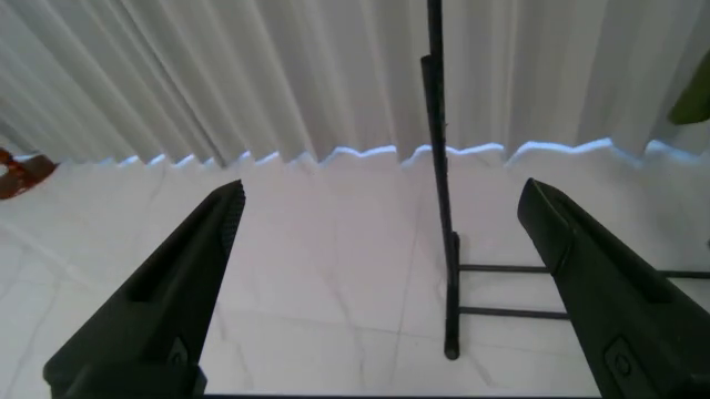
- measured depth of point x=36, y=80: 178 centimeters
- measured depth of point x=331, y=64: 138 centimeters
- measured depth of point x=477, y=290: 109 centimeters
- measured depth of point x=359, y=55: 131 centimeters
